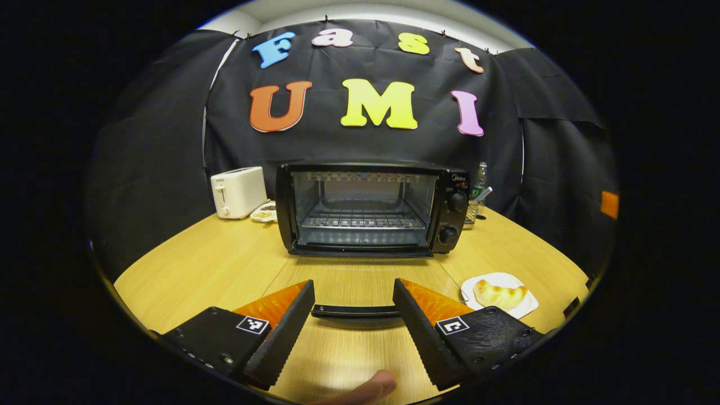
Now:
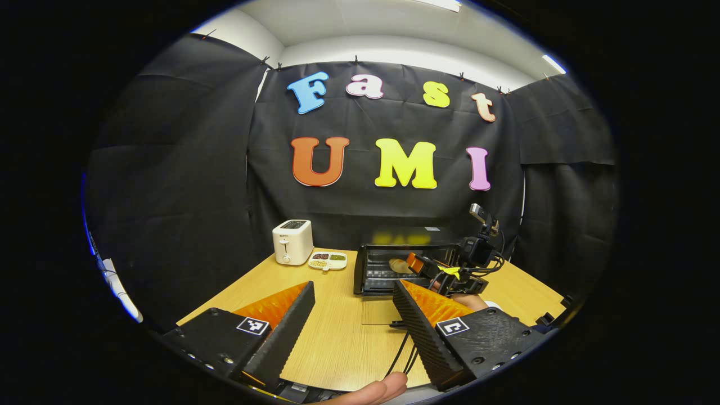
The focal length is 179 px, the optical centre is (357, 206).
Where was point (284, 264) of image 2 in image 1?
[224, 218]
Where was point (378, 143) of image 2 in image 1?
[345, 83]
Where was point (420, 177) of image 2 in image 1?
[396, 116]
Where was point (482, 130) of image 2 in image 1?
[469, 79]
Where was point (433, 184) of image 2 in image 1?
[413, 124]
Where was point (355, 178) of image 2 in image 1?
[318, 119]
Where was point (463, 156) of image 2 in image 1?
[448, 99]
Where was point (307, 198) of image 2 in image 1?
[265, 146]
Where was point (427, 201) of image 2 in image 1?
[407, 142]
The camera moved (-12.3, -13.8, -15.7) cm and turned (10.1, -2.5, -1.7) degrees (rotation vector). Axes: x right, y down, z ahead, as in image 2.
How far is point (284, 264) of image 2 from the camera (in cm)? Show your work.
Match in image 1: (224, 218)
Lens distortion: too large to triangulate
Depth ≈ 64.0 cm
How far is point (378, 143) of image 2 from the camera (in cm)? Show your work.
Match in image 1: (345, 83)
Lens distortion: too large to triangulate
Depth ≈ 90.3 cm
